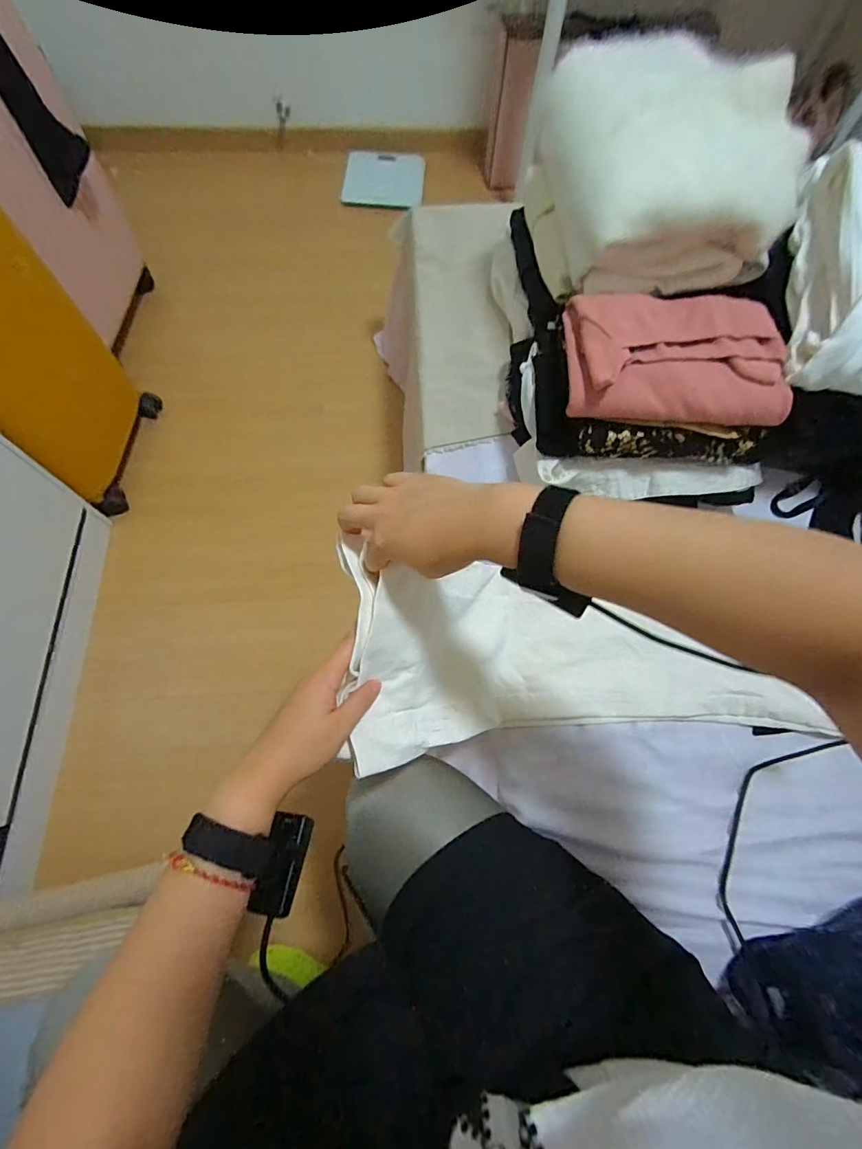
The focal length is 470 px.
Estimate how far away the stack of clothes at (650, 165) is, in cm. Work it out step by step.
Edge pixels: (535, 161), (808, 161)
Actual size ≈ 32.5 cm
Size in pixels = 808 - 535 = 273 px
Depth = focal length * actual size / size in pixels = 470 * 32.5 / 273 = 56.0 cm
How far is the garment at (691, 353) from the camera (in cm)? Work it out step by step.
Edge pixels: (566, 360), (786, 360)
Actual size ≈ 25.0 cm
Size in pixels = 786 - 566 = 220 px
Depth = focal length * actual size / size in pixels = 470 * 25.0 / 220 = 53.4 cm
